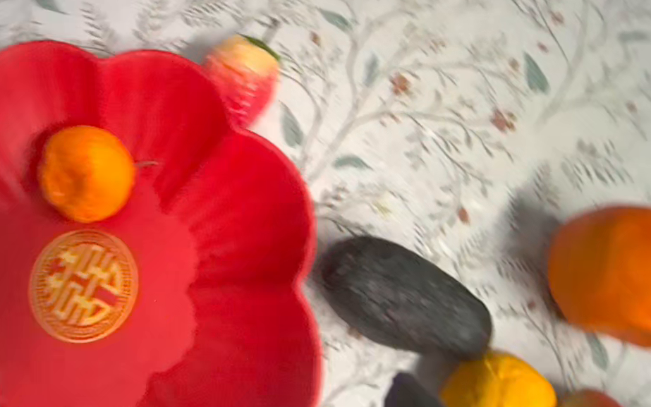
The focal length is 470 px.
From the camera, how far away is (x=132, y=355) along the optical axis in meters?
0.259

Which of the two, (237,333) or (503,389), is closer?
(237,333)

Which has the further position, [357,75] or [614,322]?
[357,75]

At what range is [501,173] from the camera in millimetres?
373

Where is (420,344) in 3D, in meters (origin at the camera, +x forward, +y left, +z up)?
(0.284, -0.044, -0.066)

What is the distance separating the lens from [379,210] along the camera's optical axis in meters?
0.335

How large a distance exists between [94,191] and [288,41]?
184mm

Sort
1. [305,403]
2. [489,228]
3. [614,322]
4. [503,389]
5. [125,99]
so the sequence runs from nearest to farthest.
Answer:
[305,403] < [125,99] < [503,389] < [614,322] < [489,228]

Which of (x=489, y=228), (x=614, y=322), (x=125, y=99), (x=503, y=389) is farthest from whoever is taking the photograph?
(x=489, y=228)

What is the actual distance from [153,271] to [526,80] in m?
0.305

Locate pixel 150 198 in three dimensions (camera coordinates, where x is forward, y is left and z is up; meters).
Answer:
(0.283, 0.108, 0.002)

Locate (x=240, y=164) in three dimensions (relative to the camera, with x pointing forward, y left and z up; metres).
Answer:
(0.272, 0.049, 0.021)

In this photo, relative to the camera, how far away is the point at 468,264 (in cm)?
34.6

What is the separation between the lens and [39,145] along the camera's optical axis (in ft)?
0.835

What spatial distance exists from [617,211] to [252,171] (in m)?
0.204

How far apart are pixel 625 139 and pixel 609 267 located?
0.144 metres

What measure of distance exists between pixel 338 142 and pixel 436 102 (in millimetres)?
82

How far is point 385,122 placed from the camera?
1.166 feet

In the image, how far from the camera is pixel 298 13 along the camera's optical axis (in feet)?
1.176

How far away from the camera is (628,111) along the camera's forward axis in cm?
42.2

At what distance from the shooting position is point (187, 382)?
0.261m

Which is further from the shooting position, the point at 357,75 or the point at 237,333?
the point at 357,75

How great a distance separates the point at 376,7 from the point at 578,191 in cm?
18.1
